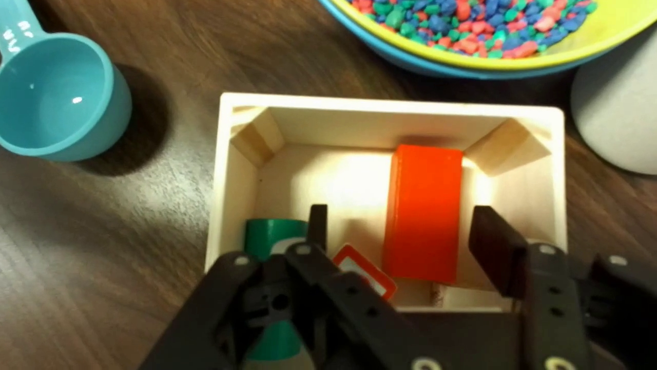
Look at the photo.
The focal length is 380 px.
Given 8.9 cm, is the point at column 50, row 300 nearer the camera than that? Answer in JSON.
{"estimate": false}

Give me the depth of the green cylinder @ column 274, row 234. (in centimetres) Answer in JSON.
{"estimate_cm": 16.5}

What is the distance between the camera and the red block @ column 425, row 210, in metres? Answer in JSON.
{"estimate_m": 0.169}

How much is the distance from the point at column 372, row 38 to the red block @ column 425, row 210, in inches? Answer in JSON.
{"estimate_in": 3.0}

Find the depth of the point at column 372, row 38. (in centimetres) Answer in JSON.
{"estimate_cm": 14.4}

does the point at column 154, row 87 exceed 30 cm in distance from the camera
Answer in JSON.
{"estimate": false}

